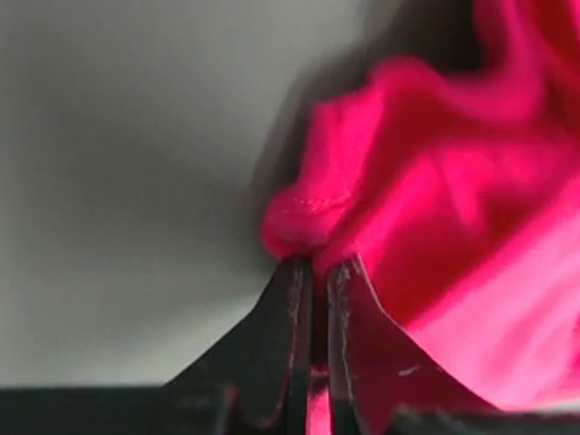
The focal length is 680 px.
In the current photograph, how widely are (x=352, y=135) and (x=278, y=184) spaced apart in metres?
0.02

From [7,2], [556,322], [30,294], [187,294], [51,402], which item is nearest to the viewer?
[51,402]

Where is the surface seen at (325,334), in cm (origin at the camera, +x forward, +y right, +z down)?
(10.5, 0.6, 1.8)

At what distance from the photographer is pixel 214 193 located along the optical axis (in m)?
0.13

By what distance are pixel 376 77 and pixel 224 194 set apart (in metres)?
0.04

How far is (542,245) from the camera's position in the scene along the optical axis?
17.6 centimetres

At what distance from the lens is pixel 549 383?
0.24 m

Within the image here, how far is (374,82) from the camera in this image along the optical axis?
133 mm

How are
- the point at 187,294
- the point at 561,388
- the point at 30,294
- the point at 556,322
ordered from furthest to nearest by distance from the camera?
the point at 561,388
the point at 556,322
the point at 187,294
the point at 30,294

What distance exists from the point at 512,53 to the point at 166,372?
0.10 meters

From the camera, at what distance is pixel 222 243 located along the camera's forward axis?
0.14m

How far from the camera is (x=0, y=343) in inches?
4.67

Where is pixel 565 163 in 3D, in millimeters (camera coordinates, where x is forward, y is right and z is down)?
(161, 66, -13)

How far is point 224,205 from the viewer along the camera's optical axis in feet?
0.43

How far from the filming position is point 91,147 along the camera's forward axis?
108 millimetres

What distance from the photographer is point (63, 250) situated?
0.379 ft

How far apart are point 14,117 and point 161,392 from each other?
0.07m

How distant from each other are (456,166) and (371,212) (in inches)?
0.93

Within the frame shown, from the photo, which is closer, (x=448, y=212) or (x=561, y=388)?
(x=448, y=212)

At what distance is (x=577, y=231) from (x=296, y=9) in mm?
114

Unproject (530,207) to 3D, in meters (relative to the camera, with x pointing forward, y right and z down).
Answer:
(0.164, 0.059, -0.003)

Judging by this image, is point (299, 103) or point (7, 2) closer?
point (7, 2)

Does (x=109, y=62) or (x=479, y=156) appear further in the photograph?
(x=479, y=156)
